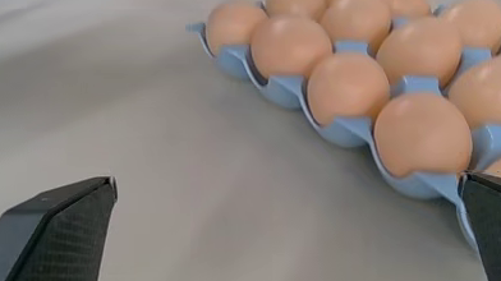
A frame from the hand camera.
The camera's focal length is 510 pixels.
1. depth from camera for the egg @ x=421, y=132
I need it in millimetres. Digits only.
228
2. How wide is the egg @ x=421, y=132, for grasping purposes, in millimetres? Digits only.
42
